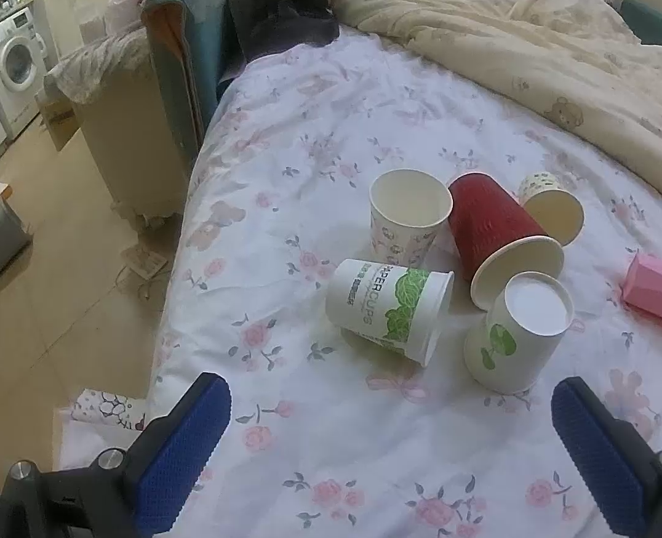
> need distance the patterned cup seen at column 406, row 216 to the floral bedsheet seen at column 363, row 490
Measure in inches.
Looks like 8.1 inches.
> What is the range offset of the patterned cup seen at column 406, row 216 behind the floral bedsheet seen at column 363, row 490? Measure in inches.
Just about 3.0 inches.
> What is the depth value of the dotted cup seen at column 551, row 207? Measure in inches.
Somewhere near 12.8 inches.
> Could you estimate how much farther the surface at column 241, row 66 is from the camera than the red cup seen at column 496, row 238? Measure in inches.
Looks like 11.7 inches.
> How far away does the surface at column 242, row 58 sit from the point where this was shot? Measure in inches.
The camera is 22.3 inches from the surface at column 242, row 58.
> depth check: the surface at column 444, row 325 beyond the surface at column 506, row 81? Yes or no?
No
> Could you estimate how far the surface at column 368, row 285 is from the camera? Measure in inches.
About 10.4 inches.
